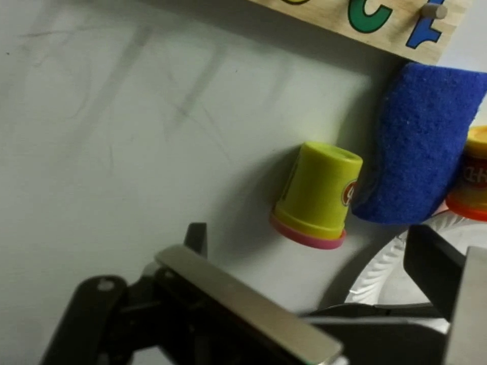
If one arm comes in from the left edge of the photo and another from the right, which arm is nearer to the blue sponge, right or left?
right
If I put my fingers on the right side of the blue sponge, from the camera's view, are they between the blue sponge and the pink lid?
no
